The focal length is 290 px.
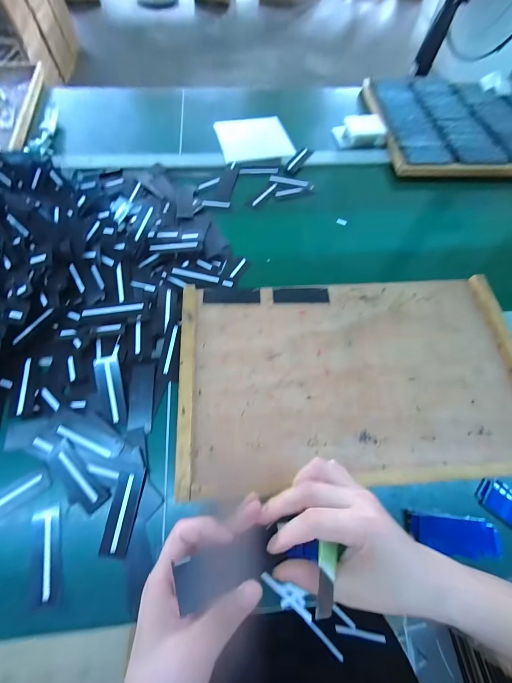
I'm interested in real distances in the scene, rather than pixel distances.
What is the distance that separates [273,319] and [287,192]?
31.6 centimetres

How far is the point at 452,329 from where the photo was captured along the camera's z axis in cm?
44.5

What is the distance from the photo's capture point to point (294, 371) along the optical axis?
1.358 ft

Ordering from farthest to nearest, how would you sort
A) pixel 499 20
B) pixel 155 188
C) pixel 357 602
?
pixel 499 20, pixel 155 188, pixel 357 602

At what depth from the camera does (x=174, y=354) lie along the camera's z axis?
0.417 m

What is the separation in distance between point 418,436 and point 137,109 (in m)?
0.933

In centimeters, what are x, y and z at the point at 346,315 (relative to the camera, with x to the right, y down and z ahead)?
(14.5, -4.2, 45.6)

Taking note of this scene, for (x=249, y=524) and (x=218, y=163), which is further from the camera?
(x=218, y=163)

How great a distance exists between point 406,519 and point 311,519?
20.8 centimetres

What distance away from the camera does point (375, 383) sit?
41.1cm

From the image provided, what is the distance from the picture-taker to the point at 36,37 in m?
1.708

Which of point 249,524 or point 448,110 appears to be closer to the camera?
point 249,524

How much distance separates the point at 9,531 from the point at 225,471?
0.252m

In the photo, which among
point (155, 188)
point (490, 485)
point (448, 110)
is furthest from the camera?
point (448, 110)

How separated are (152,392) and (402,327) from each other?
15.28 inches

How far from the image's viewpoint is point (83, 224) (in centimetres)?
44.1

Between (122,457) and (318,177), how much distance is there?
2.101ft

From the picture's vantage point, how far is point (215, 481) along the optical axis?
0.347 meters

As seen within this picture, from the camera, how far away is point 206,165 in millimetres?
618

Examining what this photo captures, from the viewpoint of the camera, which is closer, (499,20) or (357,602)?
(357,602)

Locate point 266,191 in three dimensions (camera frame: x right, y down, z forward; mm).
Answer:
(21, -312, 595)

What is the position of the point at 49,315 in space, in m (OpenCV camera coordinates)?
(-0.289, -0.036, 0.401)

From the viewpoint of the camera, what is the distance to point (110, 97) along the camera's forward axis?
73.7 cm
